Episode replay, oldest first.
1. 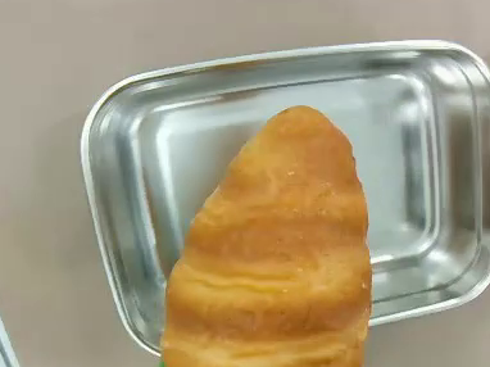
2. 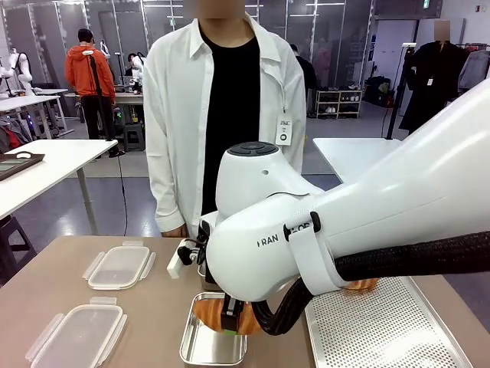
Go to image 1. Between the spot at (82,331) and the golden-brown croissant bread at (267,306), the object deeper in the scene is the spot at (82,331).
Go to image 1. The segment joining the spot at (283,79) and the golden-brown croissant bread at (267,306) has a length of 15cm.
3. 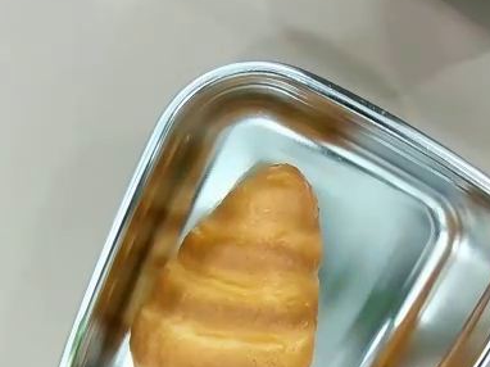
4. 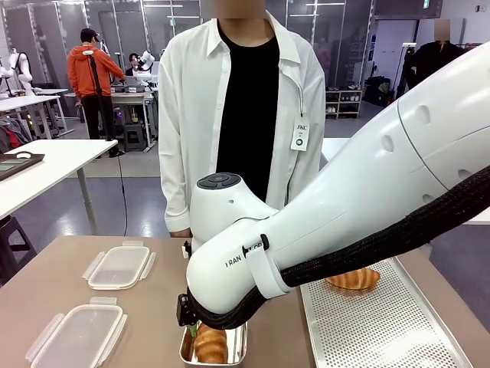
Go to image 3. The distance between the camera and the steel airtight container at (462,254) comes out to 16cm.
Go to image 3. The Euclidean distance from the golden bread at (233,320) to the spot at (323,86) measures 8cm.
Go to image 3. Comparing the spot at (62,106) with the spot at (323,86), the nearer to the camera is the spot at (323,86).
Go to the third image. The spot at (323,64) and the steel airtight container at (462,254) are 9cm apart.
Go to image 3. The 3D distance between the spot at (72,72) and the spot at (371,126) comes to 12cm.
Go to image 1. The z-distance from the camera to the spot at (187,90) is 21cm.
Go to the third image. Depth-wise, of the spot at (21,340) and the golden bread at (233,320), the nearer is the golden bread at (233,320).
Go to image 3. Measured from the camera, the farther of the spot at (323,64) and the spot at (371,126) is the spot at (323,64).
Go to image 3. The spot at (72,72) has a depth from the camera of 18cm.
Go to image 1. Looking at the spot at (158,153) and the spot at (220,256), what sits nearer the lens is the spot at (220,256).
